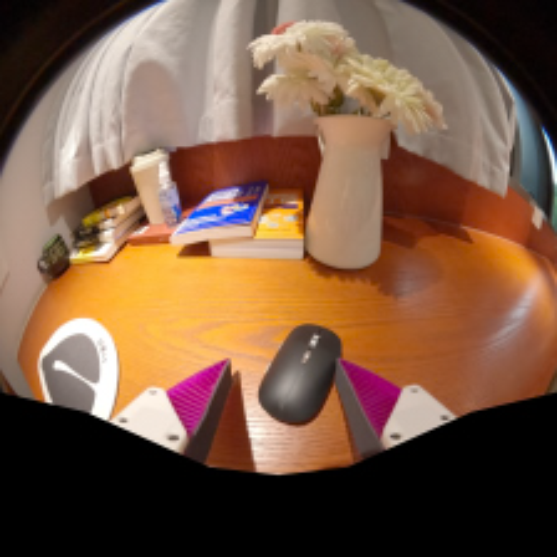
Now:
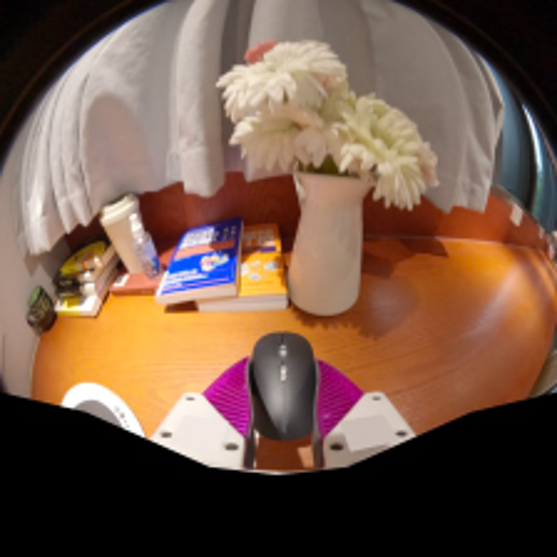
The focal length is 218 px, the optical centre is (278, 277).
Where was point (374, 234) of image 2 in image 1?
[398, 212]
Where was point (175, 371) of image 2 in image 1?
[173, 307]
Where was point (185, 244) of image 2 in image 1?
[209, 200]
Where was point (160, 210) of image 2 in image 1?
[189, 169]
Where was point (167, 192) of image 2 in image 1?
[198, 152]
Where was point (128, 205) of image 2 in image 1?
[158, 155]
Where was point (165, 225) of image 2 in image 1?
[192, 184]
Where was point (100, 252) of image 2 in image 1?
[125, 202]
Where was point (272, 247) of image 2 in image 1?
[294, 205]
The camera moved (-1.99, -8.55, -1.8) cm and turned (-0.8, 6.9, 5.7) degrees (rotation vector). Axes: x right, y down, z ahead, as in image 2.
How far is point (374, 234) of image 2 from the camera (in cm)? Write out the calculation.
Same point in image 1: (398, 212)
Lens distortion: too large to triangulate
Estimated depth ~ 51.7 cm
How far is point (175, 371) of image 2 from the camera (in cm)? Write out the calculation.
Same point in image 1: (173, 307)
Lens distortion: too large to triangulate
Estimated depth ~ 27.1 cm
